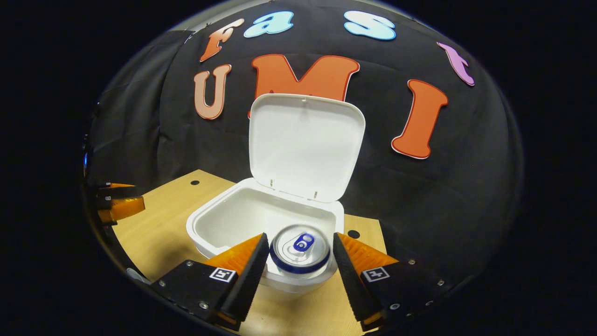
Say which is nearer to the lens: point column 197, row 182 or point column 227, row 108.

point column 227, row 108

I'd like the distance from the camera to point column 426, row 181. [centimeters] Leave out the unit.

40.6

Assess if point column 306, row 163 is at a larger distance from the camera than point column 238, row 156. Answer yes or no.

No

